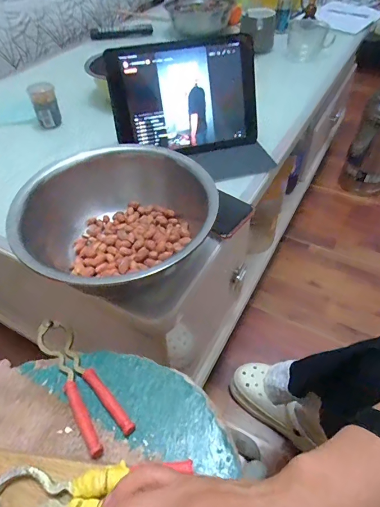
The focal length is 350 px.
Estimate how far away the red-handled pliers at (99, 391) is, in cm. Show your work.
Edges: (46, 320), (125, 436)
Actual span across the view ≈ 14.0 cm
Apparent span = √((125 - 46)² + (436 - 320)²) = 140 px
Distance from the camera = focal length × actual span / apparent span = 350 × 14.0 / 140 = 35.0 cm
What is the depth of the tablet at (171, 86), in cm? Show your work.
Edges: (109, 93), (255, 93)
Actual span across the view ≈ 24.3 cm
Apparent span = 255 - 109 = 146 px
Distance from the camera = focal length × actual span / apparent span = 350 × 24.3 / 146 = 58.3 cm
